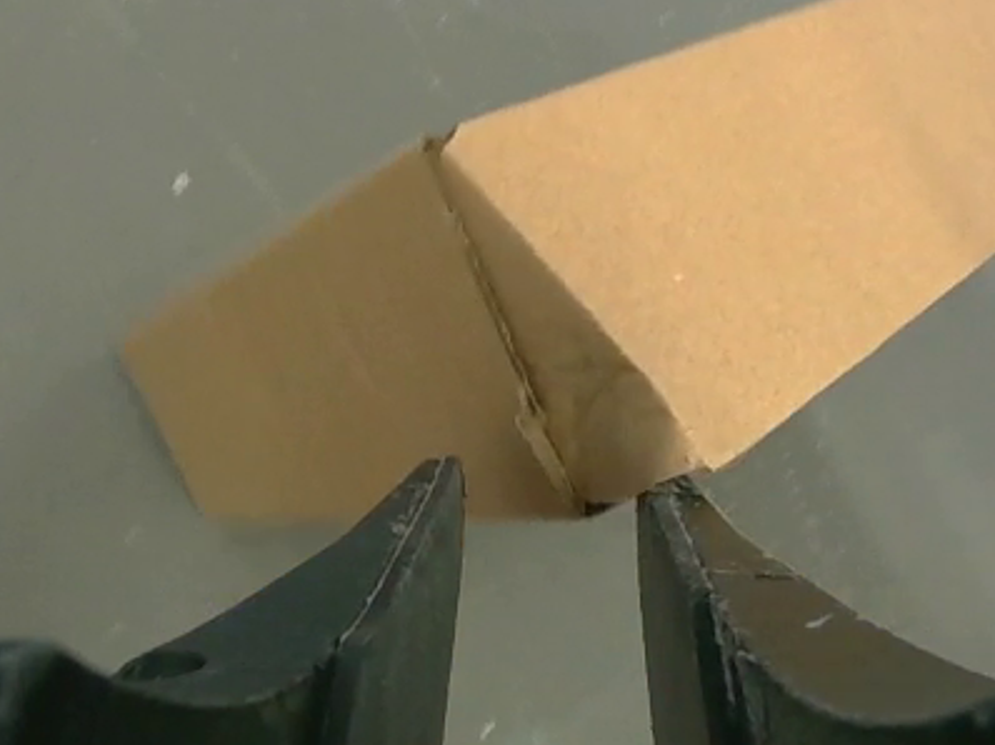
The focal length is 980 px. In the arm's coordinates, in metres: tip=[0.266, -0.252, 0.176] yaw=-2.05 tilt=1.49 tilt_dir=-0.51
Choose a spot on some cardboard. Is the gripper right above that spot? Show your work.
Cardboard: pixel (578, 296)
Going straight down, the gripper lands at: (544, 480)
Gap right in the picture ≈ -0.006 m (as if seen from straight overhead; perspective puts the point's pixel right of the landing spot)
Gap up in the picture ≈ 0.014 m
Picture right, in the arm's axes = (cos(yaw), sin(yaw)) = (cos(-2.05), sin(-2.05)) = (-0.461, -0.887)
Picture up, in the arm's axes = (-sin(yaw), cos(yaw)) = (0.887, -0.461)
Move = gap right × picture right + gap up × picture up = -0.006 × (-0.461, -0.887) + 0.014 × (0.887, -0.461) = (0.015, -0.001) m
Goal = tip + move = (0.266, -0.252) + (0.015, -0.001) = (0.281, -0.253) m
Length of the move = √(0.015² + (-0.001)²) = 0.015 m
Lined up (within 0.02 m)? 0.015 < 0.02, so yes
